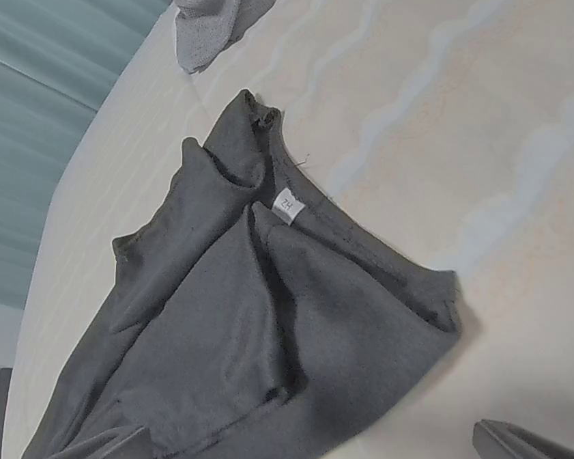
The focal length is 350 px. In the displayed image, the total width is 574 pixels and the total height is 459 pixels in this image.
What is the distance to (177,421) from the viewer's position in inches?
6.63

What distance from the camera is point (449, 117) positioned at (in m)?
0.137

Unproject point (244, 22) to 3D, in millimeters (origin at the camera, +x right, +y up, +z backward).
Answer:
(-46, 217, -345)

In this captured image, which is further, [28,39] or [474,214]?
[28,39]

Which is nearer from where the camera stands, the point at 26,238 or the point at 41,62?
the point at 41,62

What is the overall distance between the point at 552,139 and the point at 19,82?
1.921 m

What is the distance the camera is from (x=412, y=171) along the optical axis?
0.141 meters

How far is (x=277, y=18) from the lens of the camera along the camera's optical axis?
0.308m

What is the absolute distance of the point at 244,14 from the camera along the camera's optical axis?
1.103 ft

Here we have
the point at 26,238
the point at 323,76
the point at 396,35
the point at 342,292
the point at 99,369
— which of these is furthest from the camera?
the point at 26,238

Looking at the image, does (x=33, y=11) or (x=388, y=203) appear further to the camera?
(x=33, y=11)

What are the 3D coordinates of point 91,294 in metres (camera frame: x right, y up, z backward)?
(-0.239, -0.076, -0.396)

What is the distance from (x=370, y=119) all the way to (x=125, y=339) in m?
0.236

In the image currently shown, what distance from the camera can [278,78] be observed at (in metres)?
0.254

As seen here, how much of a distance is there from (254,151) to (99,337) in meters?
0.231

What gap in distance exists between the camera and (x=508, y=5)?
133 millimetres

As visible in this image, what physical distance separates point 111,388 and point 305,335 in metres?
0.214

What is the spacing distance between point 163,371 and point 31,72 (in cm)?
175.2

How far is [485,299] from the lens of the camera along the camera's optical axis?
0.101m

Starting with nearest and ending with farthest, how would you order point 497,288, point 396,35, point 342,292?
point 497,288 < point 342,292 < point 396,35

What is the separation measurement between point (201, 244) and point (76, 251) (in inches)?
18.40

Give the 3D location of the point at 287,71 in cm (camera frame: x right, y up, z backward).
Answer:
(0.0, 11.6, -24.9)

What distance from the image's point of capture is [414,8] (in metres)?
0.178
